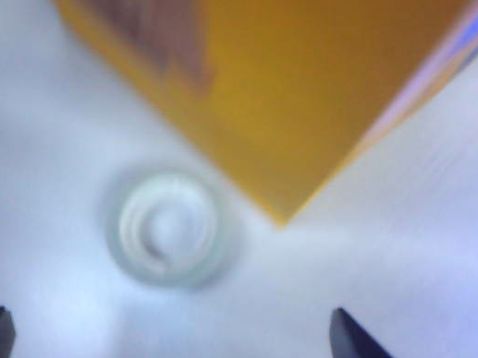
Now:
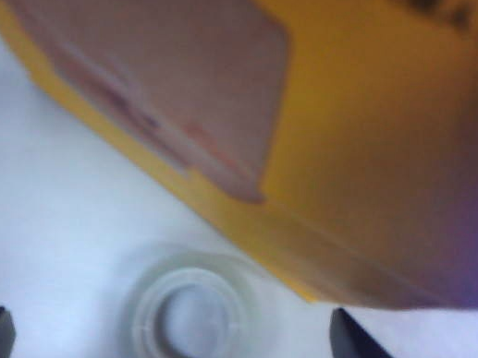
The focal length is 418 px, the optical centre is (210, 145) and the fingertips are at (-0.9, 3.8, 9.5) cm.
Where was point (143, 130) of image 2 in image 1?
[131, 31]
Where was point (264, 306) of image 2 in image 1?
[237, 227]
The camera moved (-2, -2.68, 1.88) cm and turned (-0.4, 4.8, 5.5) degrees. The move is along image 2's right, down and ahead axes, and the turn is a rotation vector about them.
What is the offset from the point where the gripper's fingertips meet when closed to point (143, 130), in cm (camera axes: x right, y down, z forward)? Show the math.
In image 1: (131, 31)
Lens distortion: small
With the camera's turn undone = (131, 31) rotated by (0.4, -4.8, -5.5) degrees = (83, 35)
Disparity in y = 35 - 130 = -95 px
Pixels from centre = 35 - 145 = -110 px
Depth = (focal length * move down - pixels from centre * move ahead) / disparity = (418 * (-2.68) - (-110) * 1.88) / (-95) = (-1120.24 - (-206.8)) / (-95) = -913.44 / (-95) = 9.6 cm
Right of the camera = (x - centre x) * depth / focal length = (143 - 210) * 9.6 / 418 = -1.5 cm
Down from the camera = (y - centre y) * depth / focal length = (130 - 145) * 9.6 / 418 = -0.3 cm
From the fingertips = (right, down, depth) - fingertips = (-1.5, -0.3, 9.6) - (-0.9, 3.8, 9.5) = (-0.6, -4.1, 0.1) cm
Between the fingers? no
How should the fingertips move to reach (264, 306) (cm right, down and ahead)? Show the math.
In image 1: (237, 227)
Lens distortion: small
With the camera's turn undone = (237, 227) rotated by (0.4, -4.8, -5.5) degrees = (210, 222)
Disparity in y = 222 - 306 = -84 px
Pixels from centre = 222 - 145 = 77 px
Depth = (focal length * move down - pixels from centre * move ahead) / disparity = (418 * (-2.68) - 77 * 1.88) / (-84) = (-1120.24 - 144.76) / (-84) = -1265 / (-84) = 15.1 cm
Right of the camera = (x - centre x) * depth / focal length = (264 - 210) * 15.1 / 418 = 2.0 cm
Down from the camera = (y - centre y) * depth / focal length = (306 - 145) * 15.1 / 418 = 5.8 cm
From the fingertips = (right, down, depth) - fingertips = (2.0, 5.8, 15.1) - (-0.9, 3.8, 9.5) = (2.9, 2.0, 5.6) cm
Between the fingers? no
